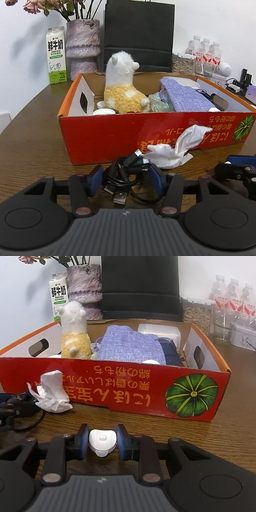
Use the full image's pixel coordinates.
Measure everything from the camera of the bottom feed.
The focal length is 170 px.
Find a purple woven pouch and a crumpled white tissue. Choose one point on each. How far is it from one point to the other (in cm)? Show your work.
Purple woven pouch: pixel (129, 344), depth ≈ 24.5 cm
Crumpled white tissue: pixel (52, 392), depth ≈ 19.4 cm
Offset in the image plane ≈ 12.2 cm
Depth offset = 24.5 - 19.4 = 5.1 cm
Distance = √(offset in the image plane² + depth offset²) = √(12.2² + 5.1²) = 13.2 cm
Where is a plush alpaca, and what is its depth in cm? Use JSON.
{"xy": [75, 337], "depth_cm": 30.1}
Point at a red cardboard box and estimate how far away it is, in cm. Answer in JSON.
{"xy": [125, 387], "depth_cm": 18.4}
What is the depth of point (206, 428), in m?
0.17
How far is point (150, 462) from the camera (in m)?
0.07
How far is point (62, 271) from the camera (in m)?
0.61
